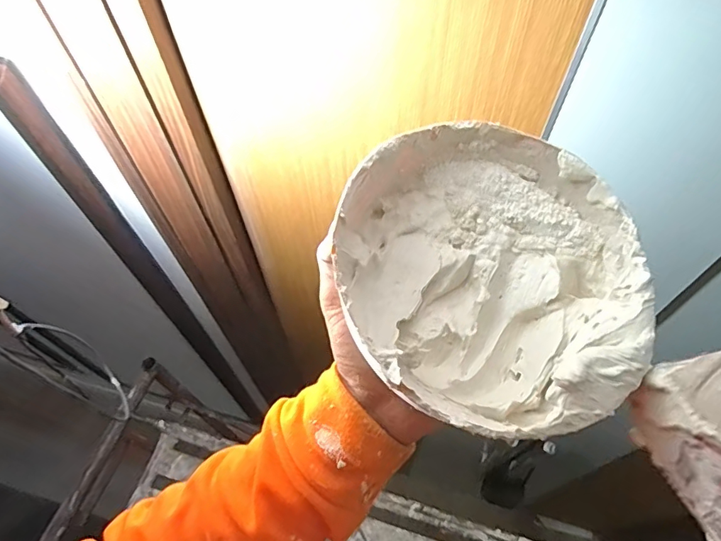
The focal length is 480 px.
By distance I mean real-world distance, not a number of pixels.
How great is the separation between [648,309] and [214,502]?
0.273 meters

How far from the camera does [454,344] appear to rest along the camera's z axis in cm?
27.0

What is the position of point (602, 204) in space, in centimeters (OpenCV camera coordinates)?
(14.4, -3.9, 27.9)

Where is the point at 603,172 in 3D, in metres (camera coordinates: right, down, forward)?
(0.335, -0.135, 0.646)

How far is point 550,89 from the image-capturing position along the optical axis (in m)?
0.546

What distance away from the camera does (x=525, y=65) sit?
1.751ft

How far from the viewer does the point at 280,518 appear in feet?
0.912

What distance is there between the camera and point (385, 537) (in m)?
1.201

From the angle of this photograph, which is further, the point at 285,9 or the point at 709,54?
the point at 285,9

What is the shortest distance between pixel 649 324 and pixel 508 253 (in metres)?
0.085

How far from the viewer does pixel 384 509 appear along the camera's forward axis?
1224 mm

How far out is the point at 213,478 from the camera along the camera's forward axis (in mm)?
308

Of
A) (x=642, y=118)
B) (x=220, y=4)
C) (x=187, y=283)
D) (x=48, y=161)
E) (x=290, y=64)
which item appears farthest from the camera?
(x=187, y=283)

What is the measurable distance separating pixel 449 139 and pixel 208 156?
0.627 m

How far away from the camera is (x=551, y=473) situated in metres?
1.856

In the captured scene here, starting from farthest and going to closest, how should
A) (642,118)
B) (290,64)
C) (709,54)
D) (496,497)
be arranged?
(496,497)
(290,64)
(642,118)
(709,54)

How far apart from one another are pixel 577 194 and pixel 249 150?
2.053 feet

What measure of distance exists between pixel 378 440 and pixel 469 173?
0.170 meters

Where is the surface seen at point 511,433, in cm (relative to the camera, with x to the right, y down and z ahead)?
(6.9, 7.3, 21.5)

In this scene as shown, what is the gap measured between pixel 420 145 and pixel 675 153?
1.581 feet

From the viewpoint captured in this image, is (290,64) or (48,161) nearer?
(290,64)

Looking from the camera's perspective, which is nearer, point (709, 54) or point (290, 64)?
point (709, 54)

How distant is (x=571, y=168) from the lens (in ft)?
0.925
